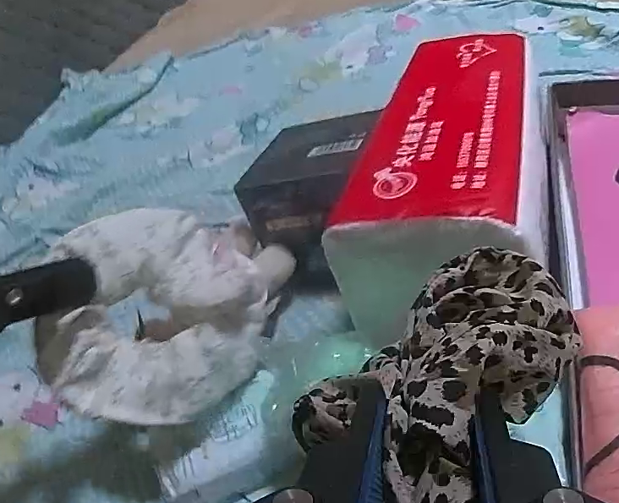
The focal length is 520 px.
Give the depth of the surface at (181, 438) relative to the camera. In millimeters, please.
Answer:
219 mm
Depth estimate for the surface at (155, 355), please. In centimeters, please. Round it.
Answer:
19 cm
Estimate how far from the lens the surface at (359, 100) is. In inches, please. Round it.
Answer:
18 in
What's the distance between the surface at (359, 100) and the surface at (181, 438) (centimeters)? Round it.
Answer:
33 cm
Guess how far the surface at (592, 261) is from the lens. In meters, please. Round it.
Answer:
0.23 m
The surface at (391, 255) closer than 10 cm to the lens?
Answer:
nope
